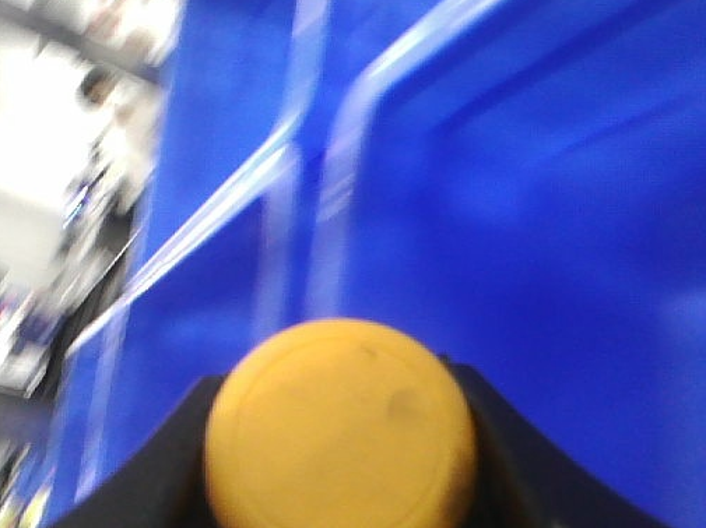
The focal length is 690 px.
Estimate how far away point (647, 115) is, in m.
0.233
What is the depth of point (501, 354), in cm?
25.3
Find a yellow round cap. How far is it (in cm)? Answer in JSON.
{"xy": [341, 437], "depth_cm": 8.9}
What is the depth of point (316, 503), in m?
0.085
